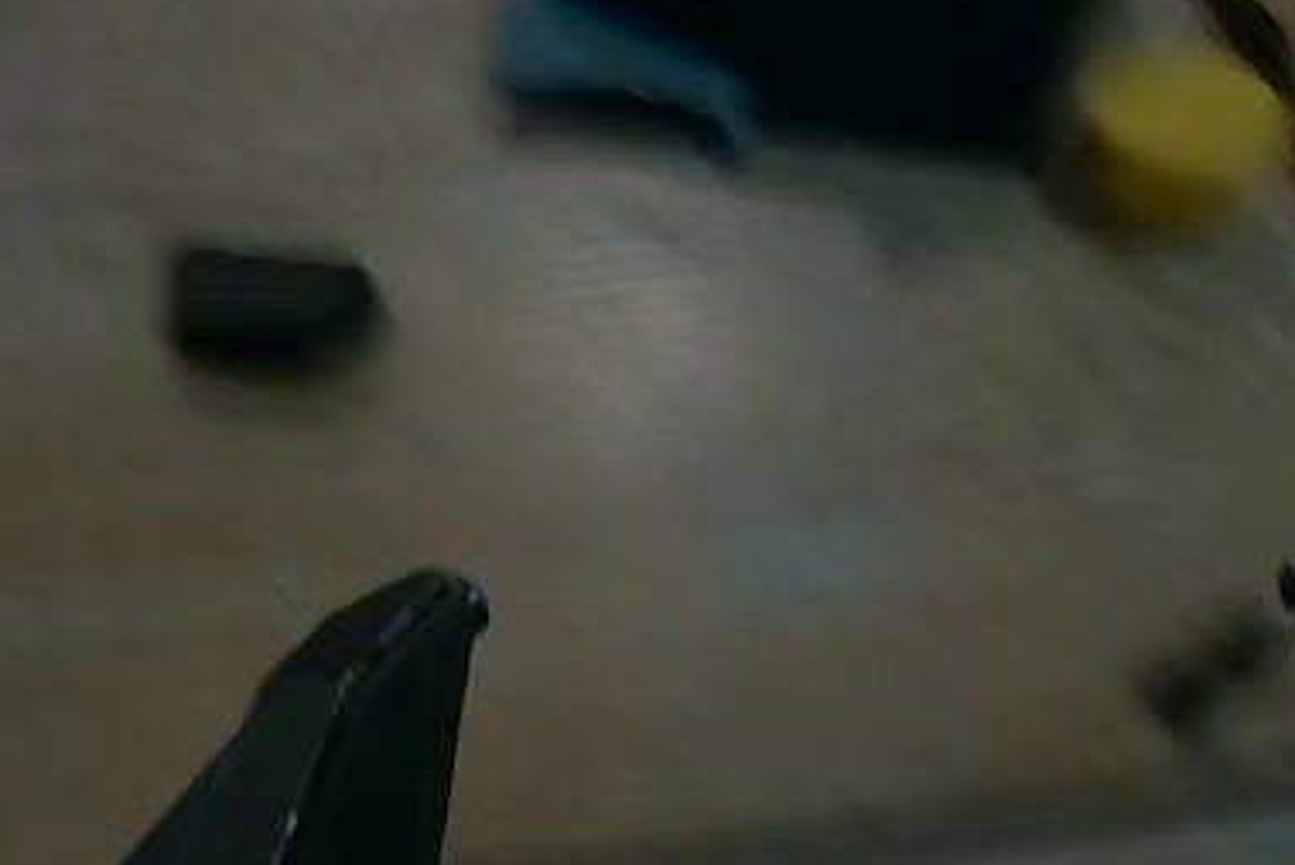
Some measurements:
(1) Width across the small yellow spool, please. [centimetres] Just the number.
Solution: 3.4
